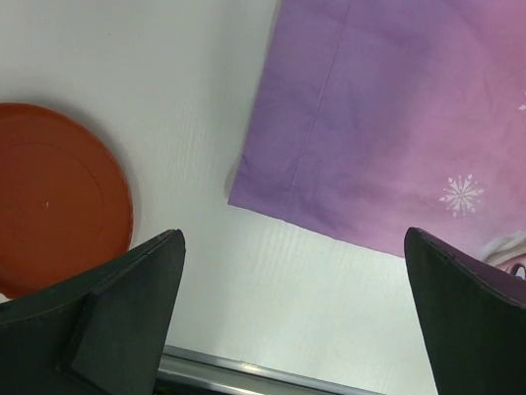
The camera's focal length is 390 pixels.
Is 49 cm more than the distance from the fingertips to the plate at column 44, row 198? yes
